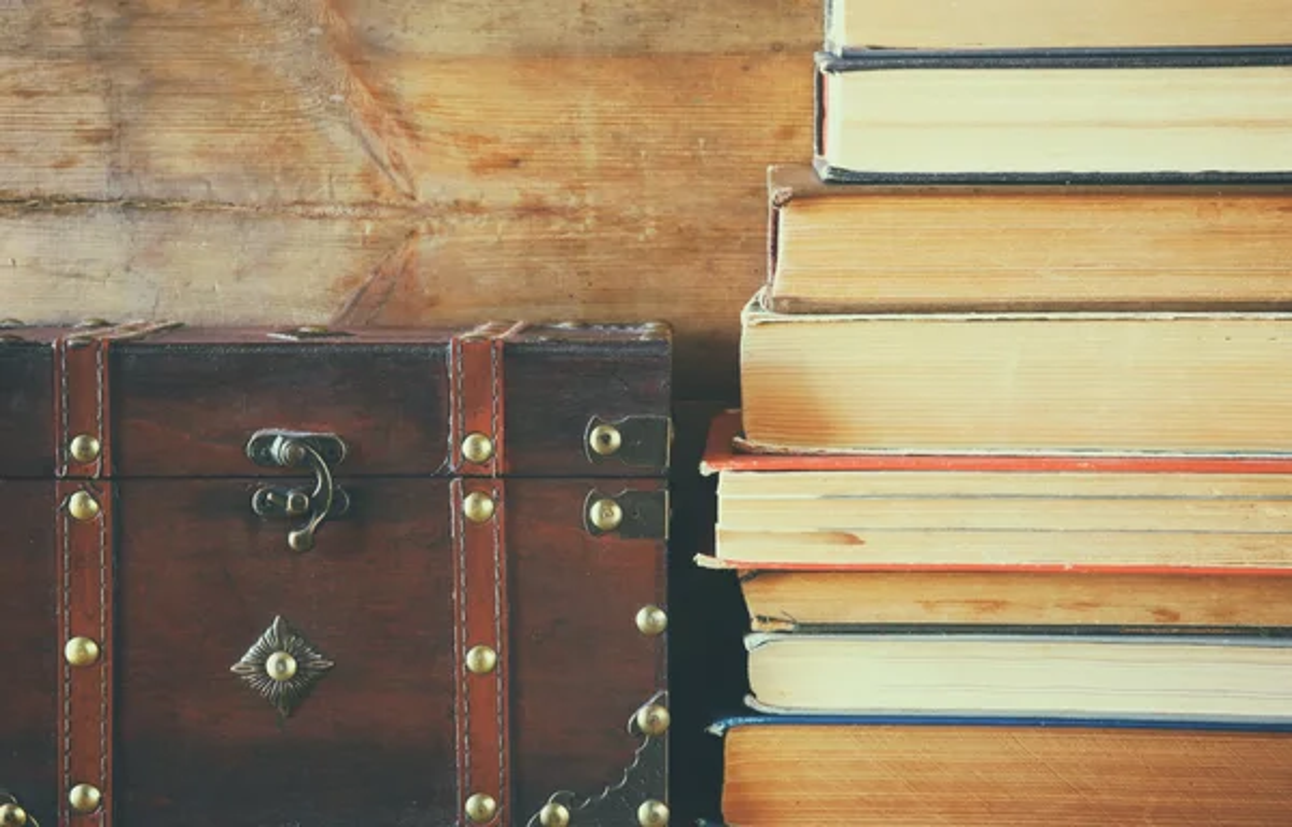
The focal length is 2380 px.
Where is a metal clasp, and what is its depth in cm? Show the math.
Position in the image: (300, 498)
Opposite edges: (287, 431), (313, 545)
Size in pixels = sqrt((313 - 287)^2 + (545 - 431)^2) = 117 px
True size: about 3.7 cm
Depth = focal length * true size / size in pixels = 2380 * 3.7 / 117 = 75.3 cm
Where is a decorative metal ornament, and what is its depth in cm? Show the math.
Position in the image: (283, 666)
Opposite edges: (244, 655), (319, 677)
Size in pixels = sqrt((319 - 244)^2 + (677 - 655)^2) = 78 px
True size: about 2.5 cm
Depth = focal length * true size / size in pixels = 2380 * 2.5 / 78 = 76.3 cm
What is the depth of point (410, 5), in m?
0.892
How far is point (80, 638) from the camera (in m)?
0.762
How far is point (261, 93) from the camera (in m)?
0.897
